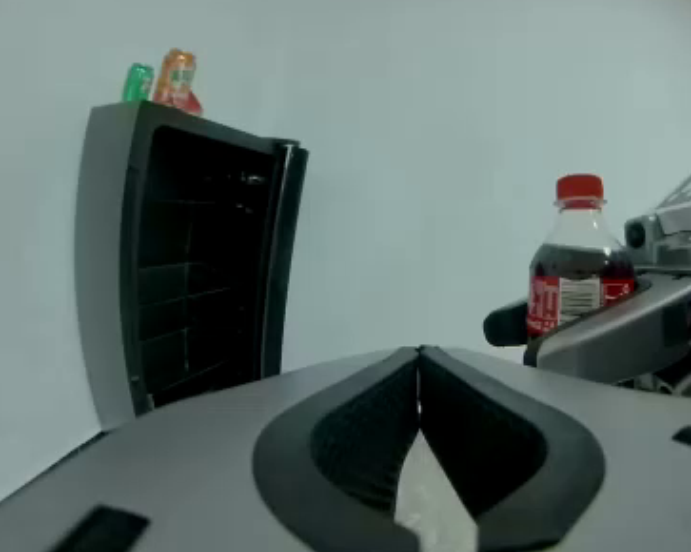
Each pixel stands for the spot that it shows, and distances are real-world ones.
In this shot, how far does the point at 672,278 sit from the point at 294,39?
1.306 metres

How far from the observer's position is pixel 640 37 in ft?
1.439

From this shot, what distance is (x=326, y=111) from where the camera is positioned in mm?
938

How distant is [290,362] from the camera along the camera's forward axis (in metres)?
1.237

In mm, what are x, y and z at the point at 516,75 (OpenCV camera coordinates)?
(545, -651, 672)

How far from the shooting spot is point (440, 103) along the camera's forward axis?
0.791 metres

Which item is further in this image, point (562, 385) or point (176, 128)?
point (176, 128)

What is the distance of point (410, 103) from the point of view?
0.827m

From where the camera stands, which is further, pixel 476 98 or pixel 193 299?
pixel 193 299

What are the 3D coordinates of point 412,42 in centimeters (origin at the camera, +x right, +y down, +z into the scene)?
(19.5, -80.5, 76.7)

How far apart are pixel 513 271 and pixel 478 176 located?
0.341 metres

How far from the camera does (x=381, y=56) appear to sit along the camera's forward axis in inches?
32.19

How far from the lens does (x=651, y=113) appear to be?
1.701 ft

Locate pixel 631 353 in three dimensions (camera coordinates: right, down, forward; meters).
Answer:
(0.118, 0.043, 0.089)

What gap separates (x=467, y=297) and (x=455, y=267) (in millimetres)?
113

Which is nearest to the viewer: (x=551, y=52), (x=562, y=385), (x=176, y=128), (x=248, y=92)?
(x=562, y=385)

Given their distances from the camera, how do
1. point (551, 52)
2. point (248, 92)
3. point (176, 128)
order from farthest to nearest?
point (248, 92)
point (551, 52)
point (176, 128)

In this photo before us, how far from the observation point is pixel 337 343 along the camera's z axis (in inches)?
44.73

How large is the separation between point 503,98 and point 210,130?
85.9 centimetres

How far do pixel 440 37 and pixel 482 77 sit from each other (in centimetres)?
21.8

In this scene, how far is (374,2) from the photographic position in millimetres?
771

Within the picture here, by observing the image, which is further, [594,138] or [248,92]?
[248,92]

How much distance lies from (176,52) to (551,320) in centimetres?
70.1
